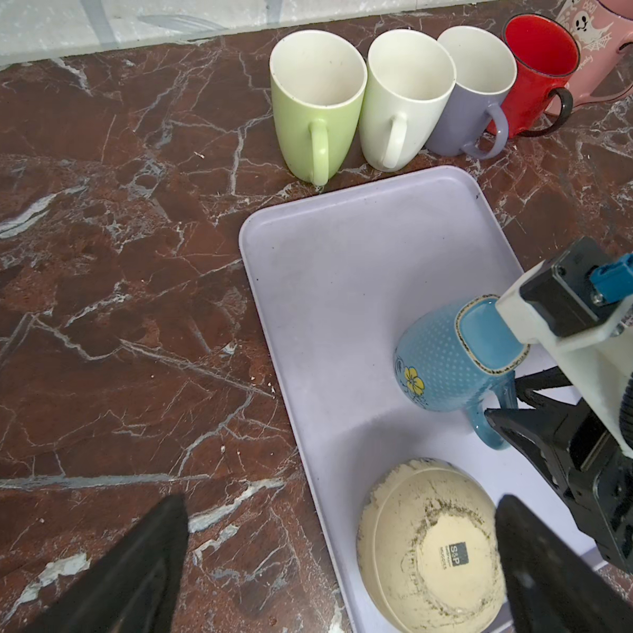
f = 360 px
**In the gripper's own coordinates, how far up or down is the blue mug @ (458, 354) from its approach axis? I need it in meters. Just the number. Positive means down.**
0.044

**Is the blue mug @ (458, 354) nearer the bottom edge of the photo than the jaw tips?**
no

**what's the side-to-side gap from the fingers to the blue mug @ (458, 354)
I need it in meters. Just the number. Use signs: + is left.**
-0.080

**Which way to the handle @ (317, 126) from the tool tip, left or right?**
left

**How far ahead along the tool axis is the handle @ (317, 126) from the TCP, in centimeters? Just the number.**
26.5

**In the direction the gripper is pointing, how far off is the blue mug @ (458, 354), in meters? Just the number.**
0.144

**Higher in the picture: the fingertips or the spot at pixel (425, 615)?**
the fingertips

